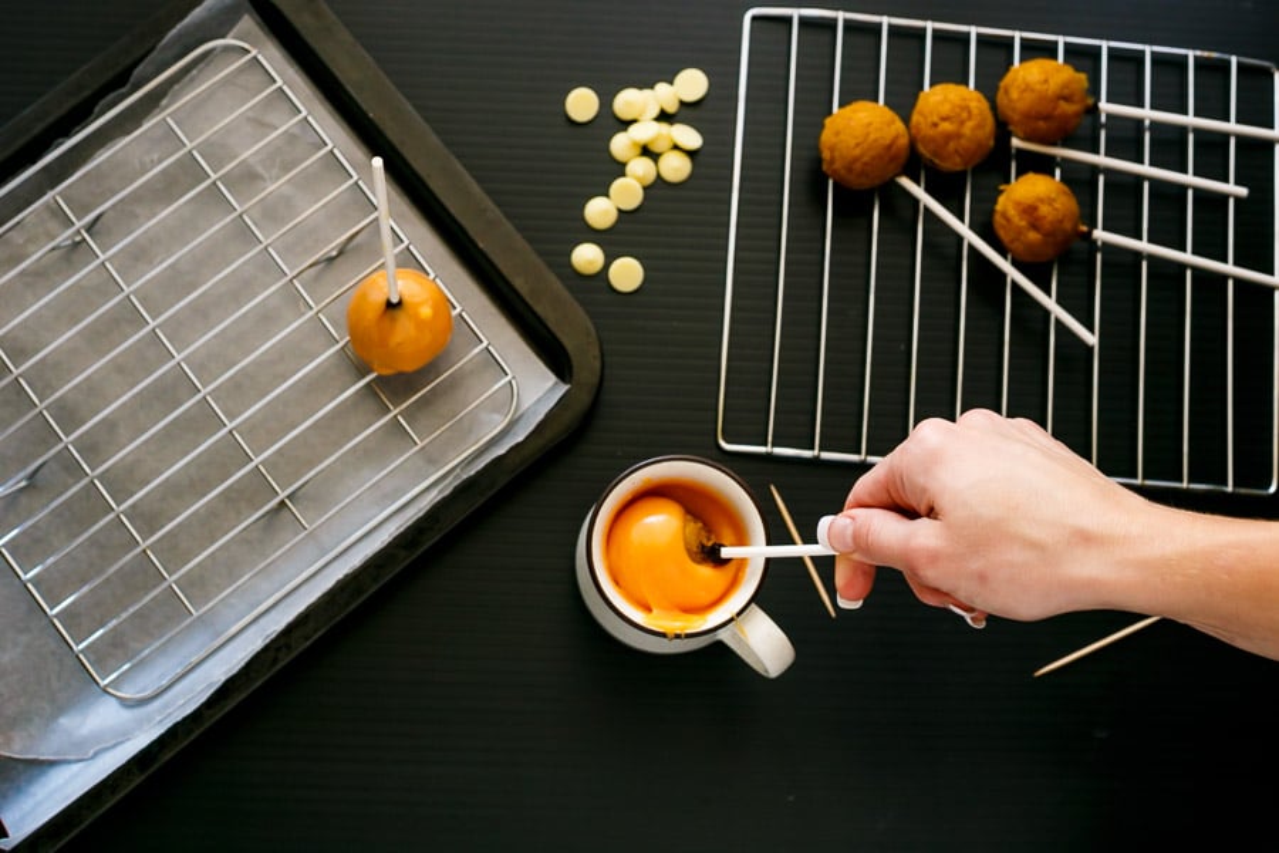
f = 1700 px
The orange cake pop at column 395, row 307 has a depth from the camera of 0.672m.
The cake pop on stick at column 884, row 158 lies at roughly 0.716m from the camera.
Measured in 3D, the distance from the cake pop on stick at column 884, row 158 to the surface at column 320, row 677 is 0.321m.
